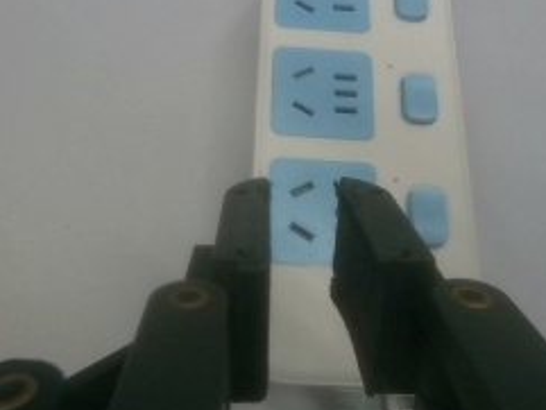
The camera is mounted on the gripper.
Q: How far away from the viewer does the spot at (306,21) sit?
A: It's 173 mm away.
Q: How far is the spot at (295,297) from where the picture was taken?
A: Its depth is about 143 mm.
Q: Who is nearer to the camera, the spot at (488,80) or the spot at (390,143)?
A: I'd say the spot at (390,143).
Q: What is the distance between the camera and the spot at (89,146)?
A: Somewhere near 183 mm.
Q: Figure out whether the spot at (513,223) or the spot at (456,315) is nearer the camera.
A: Looks like the spot at (456,315).
